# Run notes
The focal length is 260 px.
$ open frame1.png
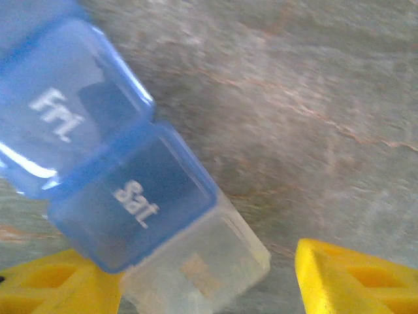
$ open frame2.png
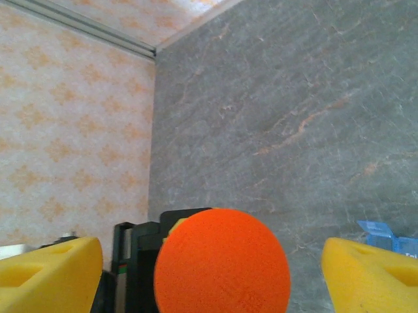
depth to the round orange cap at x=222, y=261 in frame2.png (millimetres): 100
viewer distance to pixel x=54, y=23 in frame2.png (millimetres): 631
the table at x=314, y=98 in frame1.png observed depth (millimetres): 90
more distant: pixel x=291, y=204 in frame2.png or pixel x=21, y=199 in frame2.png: pixel x=21, y=199 in frame2.png
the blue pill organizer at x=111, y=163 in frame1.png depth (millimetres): 64
